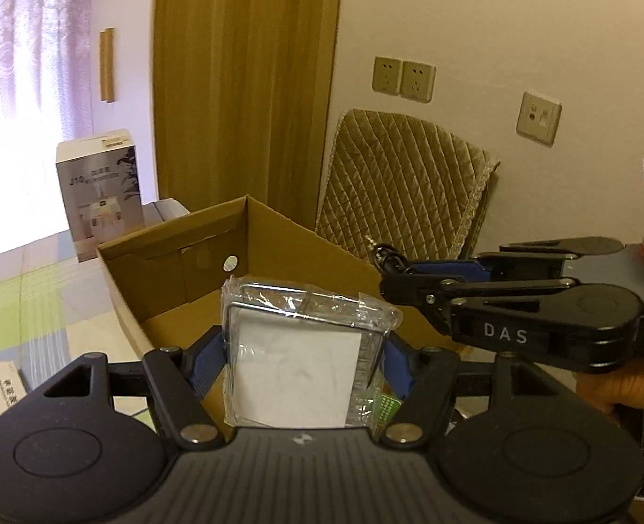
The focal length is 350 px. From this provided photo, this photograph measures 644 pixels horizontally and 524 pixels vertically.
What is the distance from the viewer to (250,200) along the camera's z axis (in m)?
0.449

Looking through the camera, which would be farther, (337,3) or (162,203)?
(337,3)

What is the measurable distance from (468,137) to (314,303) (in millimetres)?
693

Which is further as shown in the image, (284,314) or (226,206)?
(226,206)

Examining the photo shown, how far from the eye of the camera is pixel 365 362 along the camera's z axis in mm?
134

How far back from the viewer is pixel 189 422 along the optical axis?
0.063 meters

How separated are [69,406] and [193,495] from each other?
0.123 feet

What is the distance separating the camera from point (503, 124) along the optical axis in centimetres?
61.4

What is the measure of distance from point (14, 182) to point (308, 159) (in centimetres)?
117.2

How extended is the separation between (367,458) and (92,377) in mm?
70

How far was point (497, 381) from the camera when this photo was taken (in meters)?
0.079

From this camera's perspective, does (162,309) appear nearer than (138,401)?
No

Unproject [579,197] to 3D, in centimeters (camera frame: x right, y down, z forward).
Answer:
(51.6, -12.0, 54.9)

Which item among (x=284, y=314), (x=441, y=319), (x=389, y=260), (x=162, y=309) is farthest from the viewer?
(x=162, y=309)

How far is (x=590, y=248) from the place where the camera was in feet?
0.522

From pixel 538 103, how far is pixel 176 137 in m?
0.741

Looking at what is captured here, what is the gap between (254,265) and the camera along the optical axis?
501mm

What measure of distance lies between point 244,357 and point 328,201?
0.826 meters

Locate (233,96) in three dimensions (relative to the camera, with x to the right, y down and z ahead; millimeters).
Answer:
(-193, -365, 698)

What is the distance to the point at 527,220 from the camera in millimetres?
649

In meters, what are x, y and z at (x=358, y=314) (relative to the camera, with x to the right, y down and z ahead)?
(0.014, 0.021, 0.137)

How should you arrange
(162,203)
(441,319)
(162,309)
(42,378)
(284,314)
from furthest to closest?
(162,203) > (162,309) > (42,378) > (441,319) > (284,314)

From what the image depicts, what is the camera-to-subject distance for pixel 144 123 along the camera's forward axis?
0.637 meters
